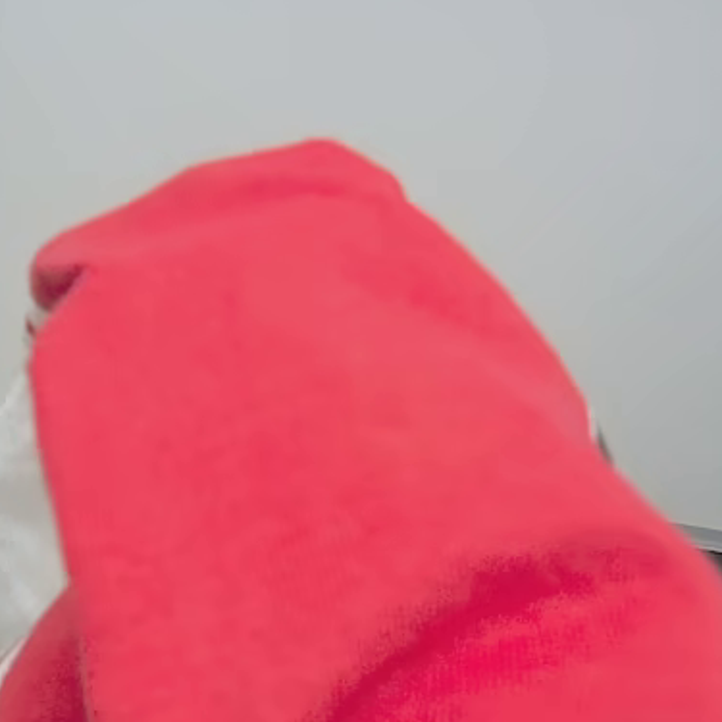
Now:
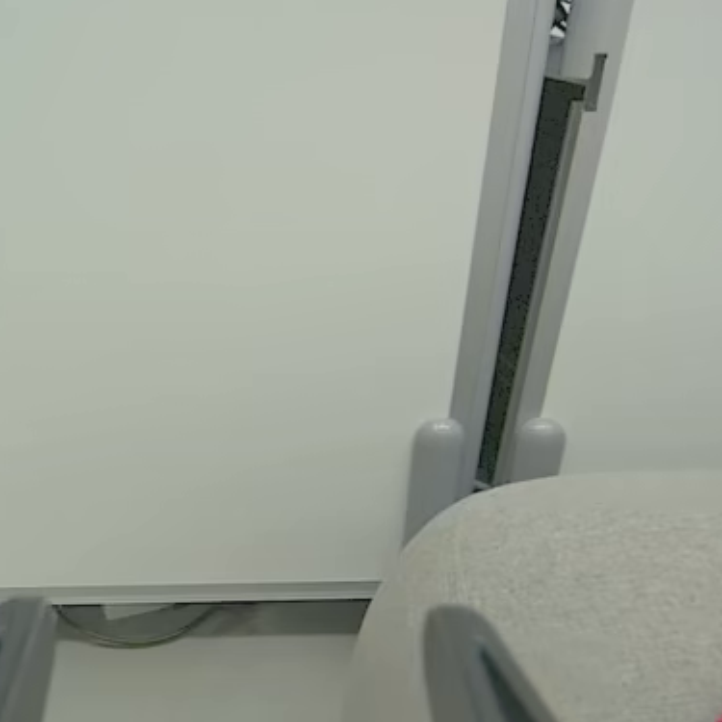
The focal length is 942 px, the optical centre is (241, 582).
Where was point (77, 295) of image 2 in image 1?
[661, 154]
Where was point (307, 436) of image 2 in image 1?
out of view
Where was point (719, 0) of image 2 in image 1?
out of view
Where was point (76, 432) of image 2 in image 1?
[601, 323]
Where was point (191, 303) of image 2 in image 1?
out of view
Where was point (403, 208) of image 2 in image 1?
out of view
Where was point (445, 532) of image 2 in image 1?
out of view
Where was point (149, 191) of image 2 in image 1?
out of view
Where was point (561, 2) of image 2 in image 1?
out of view
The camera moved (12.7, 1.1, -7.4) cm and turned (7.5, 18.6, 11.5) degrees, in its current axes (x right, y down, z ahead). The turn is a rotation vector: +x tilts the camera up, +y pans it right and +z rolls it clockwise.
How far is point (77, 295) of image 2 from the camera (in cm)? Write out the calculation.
In image 1: (661, 154)
Lens distortion: too large to triangulate
Depth by eye ≈ 67.3 cm
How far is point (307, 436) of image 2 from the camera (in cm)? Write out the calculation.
In image 1: out of view, so can't triangulate
Depth by eye ≈ 74.7 cm
